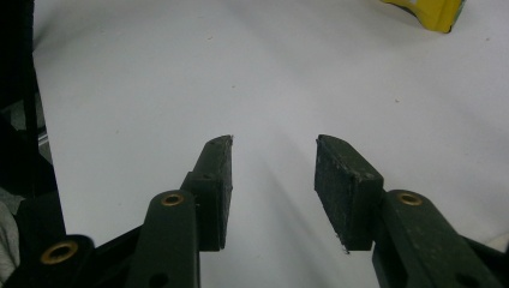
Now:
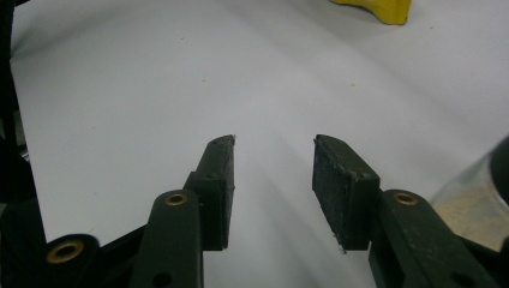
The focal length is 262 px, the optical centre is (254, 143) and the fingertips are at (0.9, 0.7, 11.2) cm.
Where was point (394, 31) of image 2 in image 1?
[435, 40]
